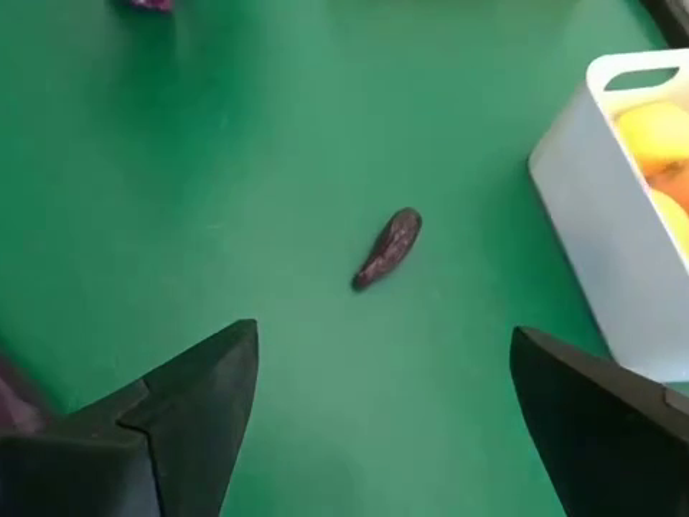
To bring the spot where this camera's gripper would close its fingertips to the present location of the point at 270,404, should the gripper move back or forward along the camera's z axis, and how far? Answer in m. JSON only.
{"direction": "forward", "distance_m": 0.132}

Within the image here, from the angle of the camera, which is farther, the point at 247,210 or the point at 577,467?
the point at 247,210

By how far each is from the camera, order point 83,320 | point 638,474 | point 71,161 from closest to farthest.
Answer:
1. point 638,474
2. point 83,320
3. point 71,161

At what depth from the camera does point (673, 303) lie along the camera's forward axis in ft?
0.769

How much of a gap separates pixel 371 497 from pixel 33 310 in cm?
19.8

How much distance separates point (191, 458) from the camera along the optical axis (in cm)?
6.9

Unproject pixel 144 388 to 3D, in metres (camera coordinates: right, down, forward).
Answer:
(-0.030, 0.020, 0.069)

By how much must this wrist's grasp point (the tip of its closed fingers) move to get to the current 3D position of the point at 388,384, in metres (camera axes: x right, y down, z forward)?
(0.013, 0.051, 0.147)

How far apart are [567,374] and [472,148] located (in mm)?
274

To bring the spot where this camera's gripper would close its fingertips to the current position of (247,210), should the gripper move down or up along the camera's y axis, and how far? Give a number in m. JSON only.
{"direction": "up", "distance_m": 0.048}

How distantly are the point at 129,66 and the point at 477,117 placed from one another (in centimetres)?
24.7

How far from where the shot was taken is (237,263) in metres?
0.267

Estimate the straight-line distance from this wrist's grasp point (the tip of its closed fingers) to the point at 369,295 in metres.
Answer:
0.166

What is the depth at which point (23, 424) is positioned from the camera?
19.5cm

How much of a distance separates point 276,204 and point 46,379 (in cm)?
15.3

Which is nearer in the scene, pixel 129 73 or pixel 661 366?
pixel 661 366

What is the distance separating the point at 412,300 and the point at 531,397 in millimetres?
182

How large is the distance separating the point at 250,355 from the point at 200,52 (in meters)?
0.291

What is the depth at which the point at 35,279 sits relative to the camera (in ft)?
0.799

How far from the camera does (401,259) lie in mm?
276

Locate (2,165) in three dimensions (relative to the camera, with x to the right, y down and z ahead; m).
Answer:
(-0.197, -0.053, 0.264)

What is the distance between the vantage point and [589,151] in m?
0.269

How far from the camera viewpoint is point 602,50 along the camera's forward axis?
40.3 cm

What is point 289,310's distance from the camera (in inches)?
10.31

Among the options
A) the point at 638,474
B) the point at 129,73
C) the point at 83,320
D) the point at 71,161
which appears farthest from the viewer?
the point at 129,73

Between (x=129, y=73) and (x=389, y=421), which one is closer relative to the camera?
(x=389, y=421)

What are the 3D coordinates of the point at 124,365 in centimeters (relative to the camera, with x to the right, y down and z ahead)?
(-11.3, 5.5, 23.5)
